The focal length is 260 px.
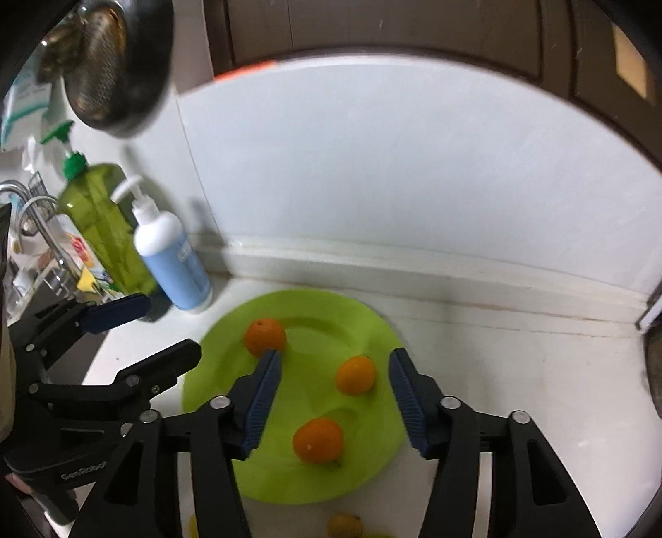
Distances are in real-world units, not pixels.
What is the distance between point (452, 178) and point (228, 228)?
0.845ft

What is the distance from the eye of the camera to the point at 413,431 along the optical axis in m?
0.075

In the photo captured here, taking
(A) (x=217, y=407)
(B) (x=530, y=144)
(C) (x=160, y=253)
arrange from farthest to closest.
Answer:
(C) (x=160, y=253) > (B) (x=530, y=144) > (A) (x=217, y=407)

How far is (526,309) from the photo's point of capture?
25.6cm

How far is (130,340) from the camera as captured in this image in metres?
0.269

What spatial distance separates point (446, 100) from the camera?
0.143 meters

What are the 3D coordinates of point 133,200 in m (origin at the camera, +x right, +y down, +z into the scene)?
(-0.236, -0.099, 0.217)

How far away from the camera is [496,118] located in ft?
0.457

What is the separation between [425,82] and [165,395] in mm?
383

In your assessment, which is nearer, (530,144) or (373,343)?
(530,144)

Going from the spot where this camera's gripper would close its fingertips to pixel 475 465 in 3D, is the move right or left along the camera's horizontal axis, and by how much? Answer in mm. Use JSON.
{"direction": "right", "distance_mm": 36}

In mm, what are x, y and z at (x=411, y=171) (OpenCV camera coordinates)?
(66, -98, 197)

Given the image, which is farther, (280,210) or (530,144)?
(280,210)

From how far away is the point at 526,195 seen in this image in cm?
17.7

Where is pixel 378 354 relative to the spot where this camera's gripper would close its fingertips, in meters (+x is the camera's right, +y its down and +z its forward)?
(0.040, 0.029, 0.101)

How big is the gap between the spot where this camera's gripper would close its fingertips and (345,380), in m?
0.087

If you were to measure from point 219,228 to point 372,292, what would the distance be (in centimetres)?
20.8

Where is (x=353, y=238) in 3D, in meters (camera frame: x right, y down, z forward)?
(0.020, -0.049, 0.268)

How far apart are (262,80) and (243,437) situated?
0.785 feet

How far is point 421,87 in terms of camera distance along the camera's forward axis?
0.464 ft

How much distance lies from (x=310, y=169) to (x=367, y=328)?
0.530ft

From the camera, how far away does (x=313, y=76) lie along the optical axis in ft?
0.496

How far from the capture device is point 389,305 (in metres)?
0.287

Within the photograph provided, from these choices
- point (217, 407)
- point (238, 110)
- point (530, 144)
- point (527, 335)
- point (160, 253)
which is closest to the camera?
point (217, 407)

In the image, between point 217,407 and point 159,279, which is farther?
point 159,279

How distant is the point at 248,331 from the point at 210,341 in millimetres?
53

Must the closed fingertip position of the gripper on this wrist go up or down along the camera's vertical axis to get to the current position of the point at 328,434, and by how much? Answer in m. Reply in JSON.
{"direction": "down", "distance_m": 0.071}
